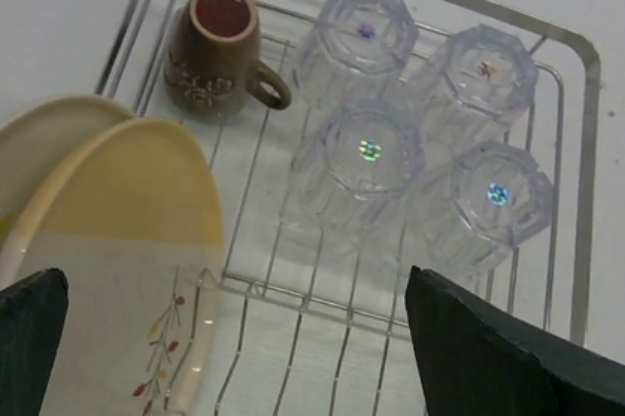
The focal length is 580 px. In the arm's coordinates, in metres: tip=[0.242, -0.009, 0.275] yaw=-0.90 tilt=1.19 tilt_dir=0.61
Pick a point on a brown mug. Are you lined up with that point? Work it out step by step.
Brown mug: pixel (212, 51)
Going straight down, the gripper lands at: (189, 382)
Error right in the picture ≈ 0.003 m
Error up in the picture ≈ 0.187 m
Picture right, in the arm's axes = (cos(yaw), sin(yaw)) = (cos(-0.90), sin(-0.90)) = (0.622, -0.783)
Picture up, in the arm's axes = (-sin(yaw), cos(yaw)) = (0.783, 0.622)
Move = error right × picture right + error up × picture up = 0.003 × (0.622, -0.783) + 0.187 × (0.783, 0.622) = (0.148, 0.114) m
Target = tip + move = (0.242, -0.009) + (0.148, 0.114) = (0.390, 0.105) m
Distance to move = √(0.148² + 0.114²) = 0.187 m
Lined up (within 0.02 m)? 0.187 ≥ 0.02, so no
